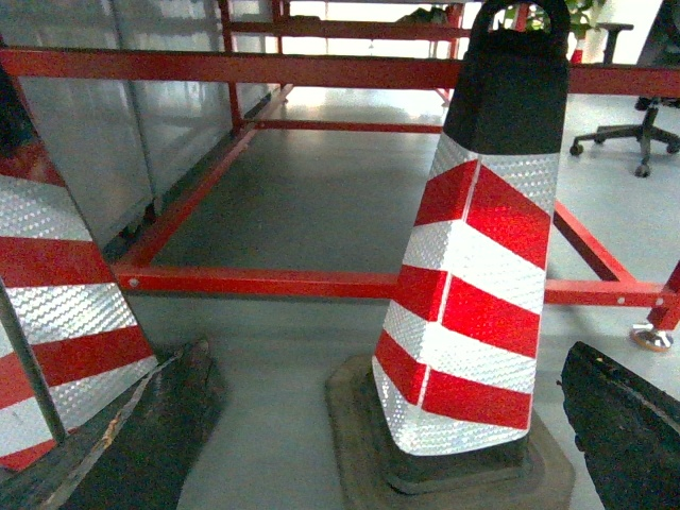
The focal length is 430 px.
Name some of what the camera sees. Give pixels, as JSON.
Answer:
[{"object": "office chair", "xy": [627, 132]}]

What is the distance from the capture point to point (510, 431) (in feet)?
2.01

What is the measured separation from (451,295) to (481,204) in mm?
112

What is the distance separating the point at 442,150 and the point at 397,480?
0.47 m

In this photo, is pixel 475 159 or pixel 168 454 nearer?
pixel 168 454

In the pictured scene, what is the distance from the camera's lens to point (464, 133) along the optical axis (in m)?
0.45

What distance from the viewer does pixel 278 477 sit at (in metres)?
0.67

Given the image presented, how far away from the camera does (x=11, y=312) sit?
44.1cm

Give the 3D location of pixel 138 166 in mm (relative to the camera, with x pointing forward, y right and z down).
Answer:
(1241, -613, -290)

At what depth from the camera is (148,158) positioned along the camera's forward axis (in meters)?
1.29

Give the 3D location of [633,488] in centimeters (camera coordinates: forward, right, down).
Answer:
(7.7, 5.1, 4.0)

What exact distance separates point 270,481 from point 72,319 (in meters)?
0.37

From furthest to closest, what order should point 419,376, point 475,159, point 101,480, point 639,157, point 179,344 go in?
point 639,157, point 179,344, point 419,376, point 475,159, point 101,480

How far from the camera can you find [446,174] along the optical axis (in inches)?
19.19

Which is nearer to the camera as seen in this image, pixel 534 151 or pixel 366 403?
pixel 534 151

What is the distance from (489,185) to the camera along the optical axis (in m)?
0.45

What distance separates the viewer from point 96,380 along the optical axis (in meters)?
0.55

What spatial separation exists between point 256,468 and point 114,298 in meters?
0.34
